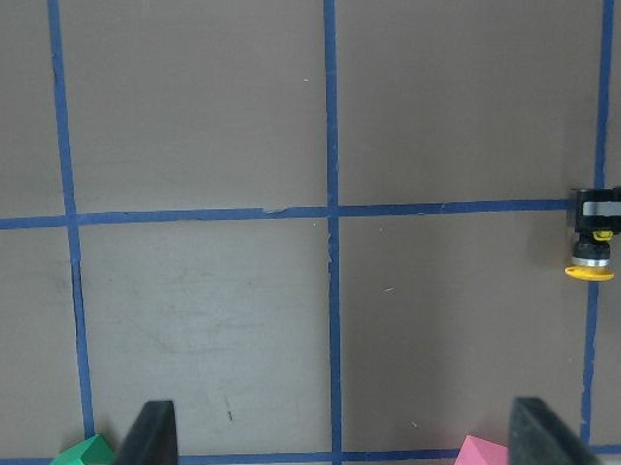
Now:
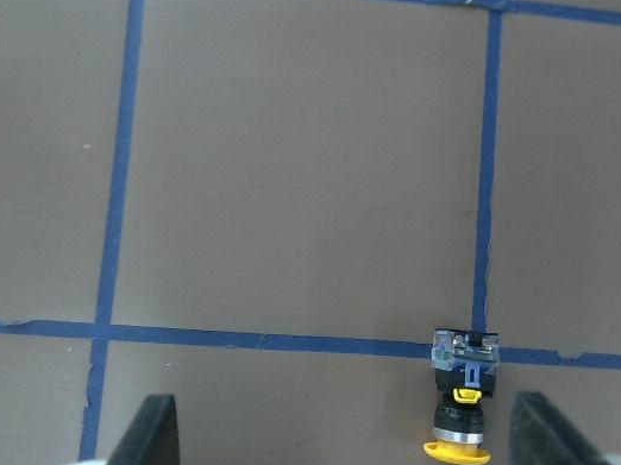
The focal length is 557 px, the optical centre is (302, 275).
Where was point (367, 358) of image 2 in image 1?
[517, 213]
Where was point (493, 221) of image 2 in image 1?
[610, 102]
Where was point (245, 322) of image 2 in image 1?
[430, 196]
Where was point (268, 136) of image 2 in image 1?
[437, 54]
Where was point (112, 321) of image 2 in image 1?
[339, 203]
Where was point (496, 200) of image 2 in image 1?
[613, 85]
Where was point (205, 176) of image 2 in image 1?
[393, 92]
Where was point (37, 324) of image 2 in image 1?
[289, 210]
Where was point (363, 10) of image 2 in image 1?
out of view
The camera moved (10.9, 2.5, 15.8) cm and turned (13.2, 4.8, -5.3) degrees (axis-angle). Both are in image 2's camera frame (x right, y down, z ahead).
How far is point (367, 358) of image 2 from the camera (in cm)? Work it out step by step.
Same point in image 1: (517, 213)
Lens distortion: small
With the camera's turn undone = (517, 213) rotated by (-13.2, -4.8, 5.3) degrees = (465, 359)
Parallax in x = 465 - 367 = 98 px
Pixels from centre = 465 - 302 = 163 px
Depth = (focal length * move right - pixels from centre * move ahead) / parallax = (557 * 10.9 - 163 * 15.8) / 98 = (6071.3 - 2575.4) / 98 = 3495.9 / 98 = 35.7 cm
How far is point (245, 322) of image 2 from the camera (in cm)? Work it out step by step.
Same point in image 1: (430, 196)
Lens distortion: small
With the camera's turn undone = (430, 196) rotated by (-13.2, -4.8, 5.3) degrees = (382, 335)
Parallax in x = 382 - 245 = 137 px
Pixels from centre = 382 - 302 = 80 px
Depth = (focal length * move right - pixels from centre * move ahead) / parallax = (557 * 10.9 - 80 * 15.8) / 137 = (6071.3 - 1264) / 137 = 4807.3 / 137 = 35.1 cm
